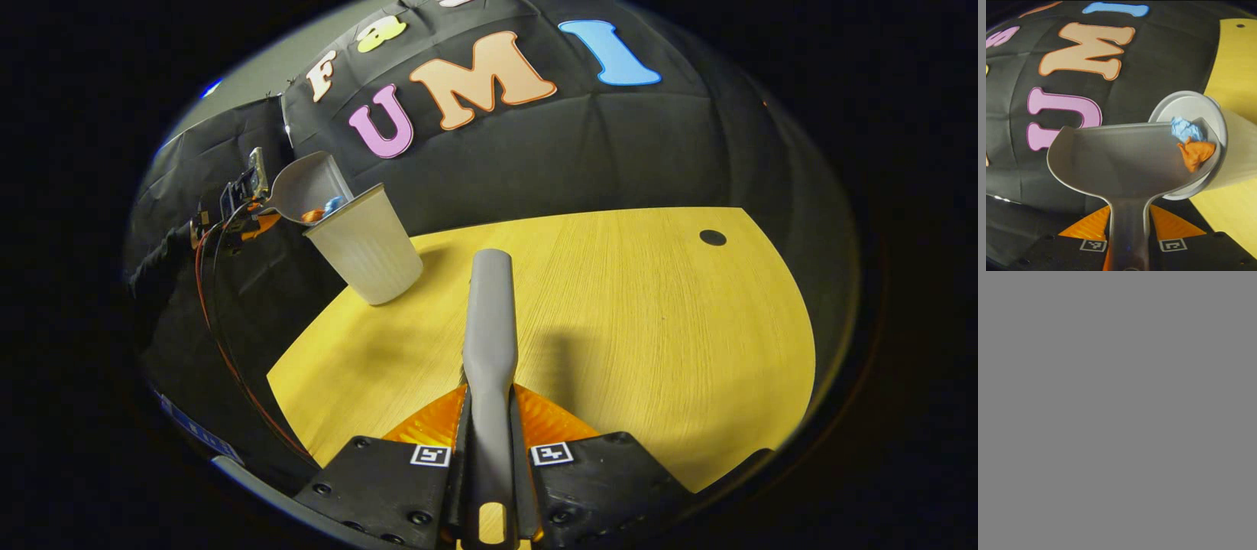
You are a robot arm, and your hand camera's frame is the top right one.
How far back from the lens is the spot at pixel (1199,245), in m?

0.052 metres

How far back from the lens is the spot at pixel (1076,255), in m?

0.050 metres

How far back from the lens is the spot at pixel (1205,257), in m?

0.041 metres

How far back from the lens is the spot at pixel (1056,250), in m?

0.052 metres

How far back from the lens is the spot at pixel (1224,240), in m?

0.050 metres

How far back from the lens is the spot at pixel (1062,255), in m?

0.050 metres

